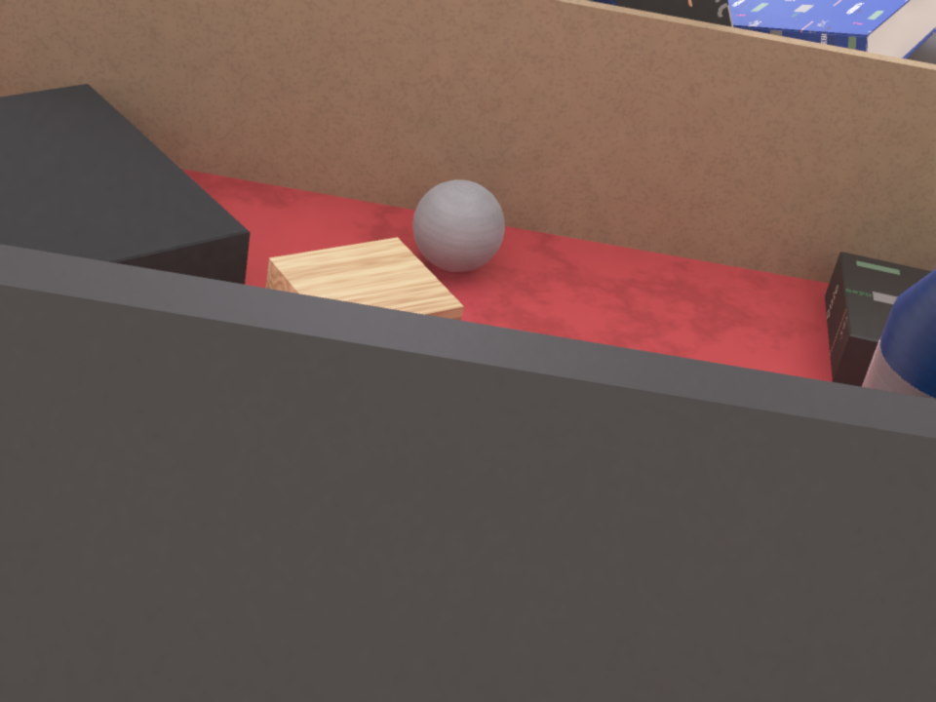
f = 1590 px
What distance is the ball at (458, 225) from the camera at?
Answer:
71.6 cm
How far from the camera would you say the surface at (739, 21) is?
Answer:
85.3 cm
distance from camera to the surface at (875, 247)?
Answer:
78.4 cm
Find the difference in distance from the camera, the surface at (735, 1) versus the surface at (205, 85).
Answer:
13.6 cm
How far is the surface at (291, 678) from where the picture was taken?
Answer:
50.5 cm
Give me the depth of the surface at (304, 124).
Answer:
76.5 cm
